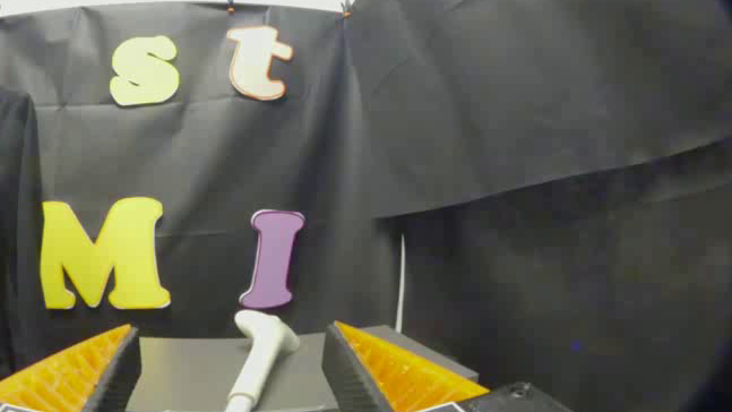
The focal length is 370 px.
Operator: What's the z-distance of the spot at (500, 40) from the camera? Reply in plain English.
Robot: The estimated depth of the spot at (500, 40) from the camera is 50.2 cm.
Operator: distance camera the spot at (354, 157)
Reply in plain English.
Robot: The camera is separated from the spot at (354, 157) by 93.8 cm.
Operator: Find the depth of the spot at (120, 123). Reply in plain English.
Robot: The camera is separated from the spot at (120, 123) by 73.4 cm.
Operator: Please compute the straight-line distance between the spot at (517, 247) and the spot at (70, 174). Reply in plain English.
Robot: Measured point to point, the spot at (517, 247) and the spot at (70, 174) are 97.4 cm apart.
Operator: Can you tell how far the spot at (517, 247) is from the camera? Reply in plain English.
Robot: By my estimate, the spot at (517, 247) is 59.0 cm from the camera.
Operator: Work out how far the spot at (430, 49) is from the camera's viewpoint. Reply in plain English.
Robot: Looking through the camera, the spot at (430, 49) is about 65.9 cm away.
Operator: How distant is the spot at (430, 49) from the spot at (354, 157)? Reply in plain English.
Robot: Measured in 3D, the distance from the spot at (354, 157) to the spot at (430, 49) is 38.9 cm.
Operator: What's the range from the camera to the spot at (286, 189)? Reply in plain English.
Robot: The spot at (286, 189) has a depth from the camera of 90.7 cm.
